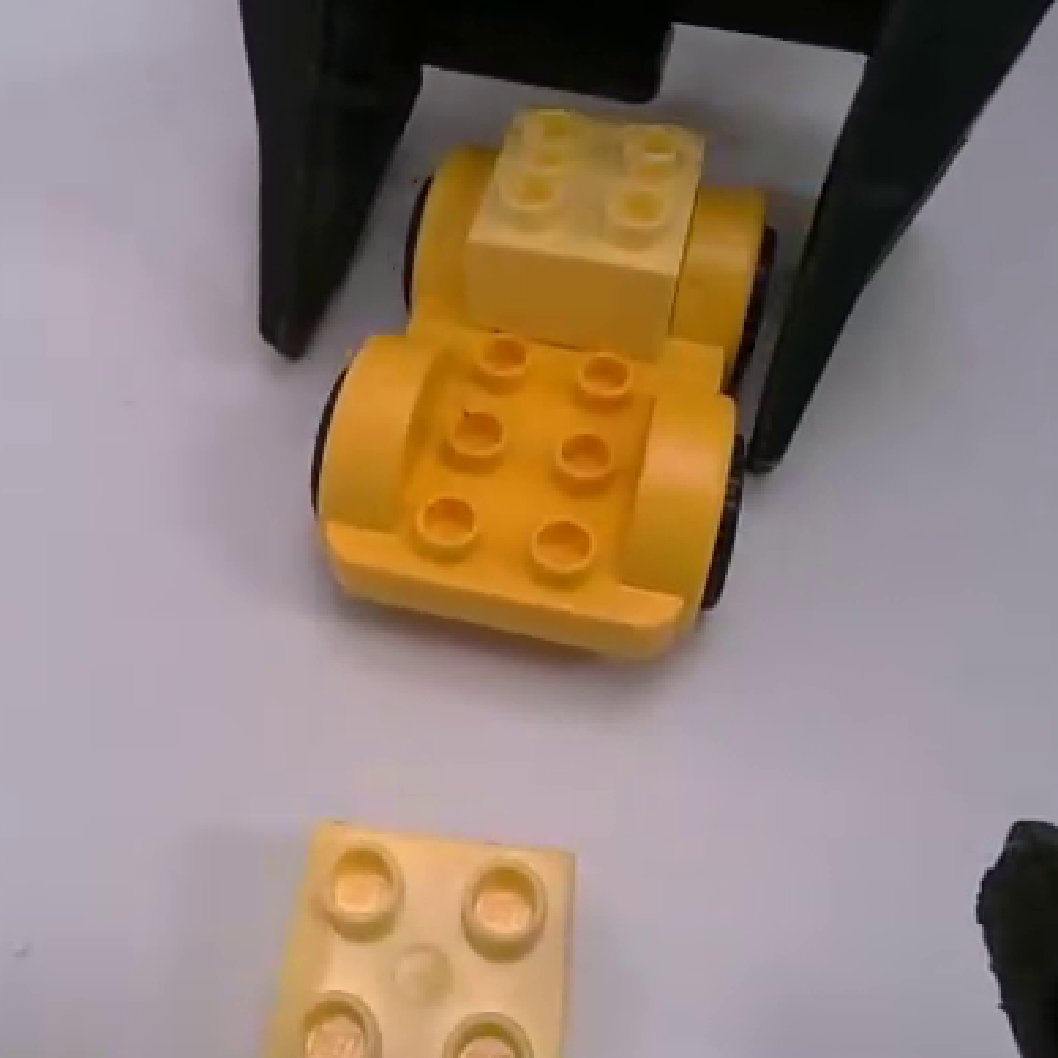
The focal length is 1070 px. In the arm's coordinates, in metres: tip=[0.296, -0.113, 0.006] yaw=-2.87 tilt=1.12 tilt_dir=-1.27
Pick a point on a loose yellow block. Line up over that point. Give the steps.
Loose yellow block: pixel (418, 993)
Going straight down, the gripper lands at: (484, 965)
Error right in the image ≈ -0.007 m
Error up in the image ≈ -0.002 m
Image right, in the arm's axes = (cos(yaw), sin(yaw)) = (cos(-2.87), sin(-2.87)) = (-0.963, -0.268)
Image up, in the arm's axes = (-sin(yaw), cos(yaw)) = (0.268, -0.963)
Move = error right × image right + error up × image up = -0.007 × (-0.963, -0.268) + (-0.002) × (0.268, -0.963) = (0.006, 0.004) m
Goal = tip + move = (0.296, -0.113) + (0.006, 0.004) = (0.302, -0.109) m
Distance to move = √(0.006² + 0.004²) = 0.007 m
Already lined up (within 0.02 m)? 0.007 < 0.02, so yes
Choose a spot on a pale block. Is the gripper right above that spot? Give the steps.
Pale block: pixel (582, 244)
Going straight down, the gripper lands at: (484, 965)
Error right in the image ≈ 0.018 m
Error up in the image ≈ 0.097 m
Image right, in the arm's axes = (cos(yaw), sin(yaw)) = (cos(-2.87), sin(-2.87)) = (-0.963, -0.268)
Image up, in the arm's axes = (-sin(yaw), cos(yaw)) = (0.268, -0.963)
Move = error right × image right + error up × image up = 0.018 × (-0.963, -0.268) + 0.097 × (0.268, -0.963) = (0.009, -0.098) m
Goal = tip + move = (0.296, -0.113) + (0.009, -0.098) = (0.305, -0.211) m
Distance to move = √(0.009² + (-0.098)²) = 0.098 m
Lined up (within 0.02 m)? 0.098 ≥ 0.02, so no
